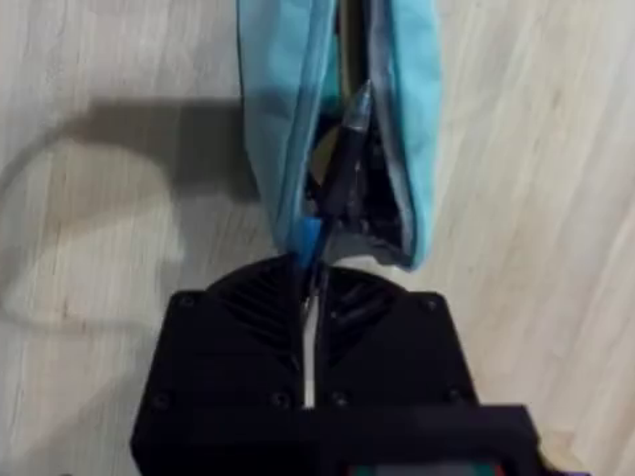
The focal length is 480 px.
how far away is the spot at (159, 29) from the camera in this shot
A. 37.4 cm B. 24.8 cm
B

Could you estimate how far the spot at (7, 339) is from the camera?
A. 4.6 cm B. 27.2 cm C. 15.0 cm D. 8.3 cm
B

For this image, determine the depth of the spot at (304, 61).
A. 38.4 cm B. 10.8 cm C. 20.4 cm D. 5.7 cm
C

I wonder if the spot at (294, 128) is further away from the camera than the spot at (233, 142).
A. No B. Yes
A

